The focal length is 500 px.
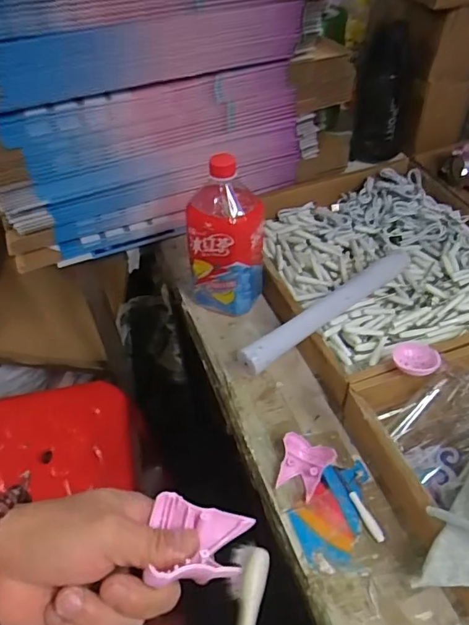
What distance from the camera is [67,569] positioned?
0.834ft

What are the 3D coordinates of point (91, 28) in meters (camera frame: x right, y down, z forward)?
(-0.175, -0.346, 0.606)

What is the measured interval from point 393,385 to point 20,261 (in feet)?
1.862

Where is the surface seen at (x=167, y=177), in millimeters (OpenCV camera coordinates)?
(-104, -209, 772)

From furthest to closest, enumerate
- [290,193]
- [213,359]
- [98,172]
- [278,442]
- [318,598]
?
[290,193] > [98,172] > [213,359] > [278,442] > [318,598]

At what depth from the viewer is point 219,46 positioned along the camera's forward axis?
681 mm

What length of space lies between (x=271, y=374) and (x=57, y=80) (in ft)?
1.515

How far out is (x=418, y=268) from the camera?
713 millimetres

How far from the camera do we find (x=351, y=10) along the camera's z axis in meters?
0.999

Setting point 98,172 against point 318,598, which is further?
point 98,172

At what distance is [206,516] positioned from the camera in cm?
29.3

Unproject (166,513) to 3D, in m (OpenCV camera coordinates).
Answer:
(-0.040, 0.120, 0.296)

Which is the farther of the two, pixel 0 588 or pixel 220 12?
pixel 220 12

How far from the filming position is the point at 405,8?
82.9cm

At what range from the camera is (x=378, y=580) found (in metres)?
0.453

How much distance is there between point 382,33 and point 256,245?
0.493 metres

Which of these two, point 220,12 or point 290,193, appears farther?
point 290,193

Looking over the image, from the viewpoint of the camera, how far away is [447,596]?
439 mm

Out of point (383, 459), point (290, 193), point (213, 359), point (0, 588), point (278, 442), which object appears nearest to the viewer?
point (0, 588)

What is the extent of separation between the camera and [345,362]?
59.3cm

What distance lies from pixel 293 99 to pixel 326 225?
0.202 meters

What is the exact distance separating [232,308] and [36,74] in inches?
15.21

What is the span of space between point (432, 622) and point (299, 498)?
0.500 feet
